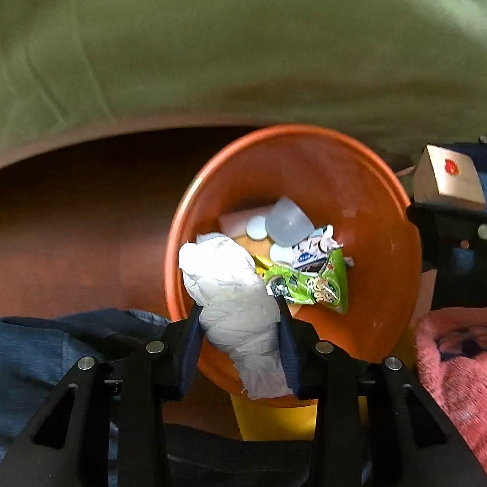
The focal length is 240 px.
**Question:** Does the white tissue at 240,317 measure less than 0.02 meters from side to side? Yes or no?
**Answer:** No.

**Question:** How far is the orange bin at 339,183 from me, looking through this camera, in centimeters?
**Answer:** 23.3 centimeters.

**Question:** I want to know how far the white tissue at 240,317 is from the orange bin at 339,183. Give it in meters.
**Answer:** 0.204 meters.

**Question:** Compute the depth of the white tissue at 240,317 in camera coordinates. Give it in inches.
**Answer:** 3.5 inches.

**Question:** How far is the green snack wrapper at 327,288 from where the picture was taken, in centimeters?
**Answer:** 25.7 centimeters.

